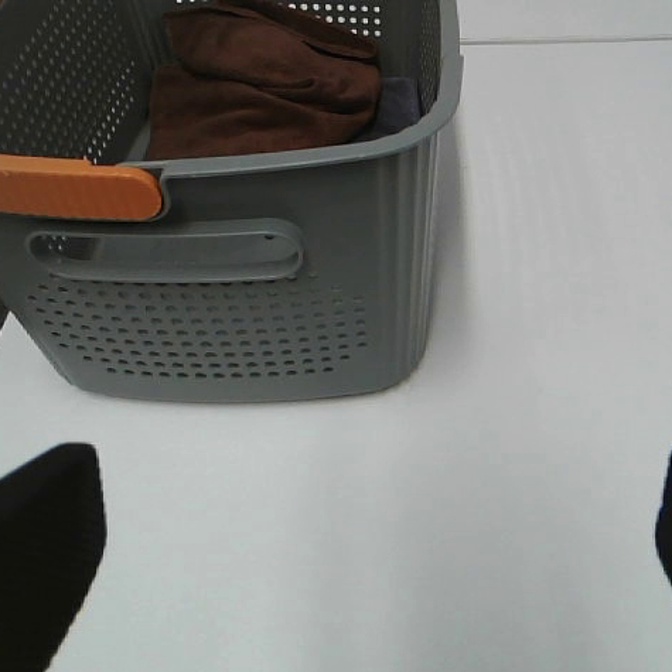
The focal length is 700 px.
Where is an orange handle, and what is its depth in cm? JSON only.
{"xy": [50, 184], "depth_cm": 25.1}
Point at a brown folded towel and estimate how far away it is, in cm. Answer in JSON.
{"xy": [259, 85], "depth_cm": 48.8}
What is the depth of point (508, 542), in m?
0.342
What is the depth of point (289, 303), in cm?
31.6
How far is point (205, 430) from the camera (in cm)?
38.8
